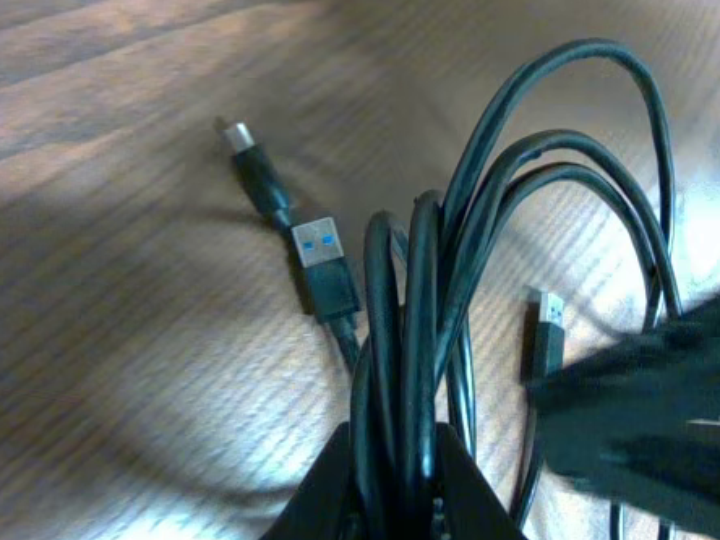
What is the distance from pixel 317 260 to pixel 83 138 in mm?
73

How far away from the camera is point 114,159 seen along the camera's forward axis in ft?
0.49

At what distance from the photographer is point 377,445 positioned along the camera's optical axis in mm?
81

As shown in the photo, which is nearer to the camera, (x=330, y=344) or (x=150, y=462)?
(x=150, y=462)

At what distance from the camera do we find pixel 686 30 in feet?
1.08

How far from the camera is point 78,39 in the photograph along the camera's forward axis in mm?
151

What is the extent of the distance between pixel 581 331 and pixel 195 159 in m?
0.17

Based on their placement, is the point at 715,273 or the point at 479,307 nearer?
the point at 479,307

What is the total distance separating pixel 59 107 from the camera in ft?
0.48

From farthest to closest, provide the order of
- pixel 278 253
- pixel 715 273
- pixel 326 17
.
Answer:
pixel 715 273 → pixel 326 17 → pixel 278 253

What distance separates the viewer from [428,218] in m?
0.10

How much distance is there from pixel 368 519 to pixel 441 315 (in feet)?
0.12

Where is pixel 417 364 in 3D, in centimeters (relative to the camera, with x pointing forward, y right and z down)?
(8.4, 0.9, 1.5)

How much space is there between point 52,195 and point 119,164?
18 millimetres

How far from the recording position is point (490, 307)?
0.20 meters

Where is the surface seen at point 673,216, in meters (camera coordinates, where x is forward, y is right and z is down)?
(0.272, 0.170, -0.029)

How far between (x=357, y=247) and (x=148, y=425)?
0.08 metres

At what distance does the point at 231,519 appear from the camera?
0.14m

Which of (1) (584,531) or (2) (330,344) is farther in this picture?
(1) (584,531)

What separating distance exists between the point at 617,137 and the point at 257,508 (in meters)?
0.24

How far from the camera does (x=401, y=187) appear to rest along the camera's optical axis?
0.634 feet

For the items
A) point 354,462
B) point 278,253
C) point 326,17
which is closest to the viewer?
point 354,462

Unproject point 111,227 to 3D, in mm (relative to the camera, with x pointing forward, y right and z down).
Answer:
(145, -66, -11)
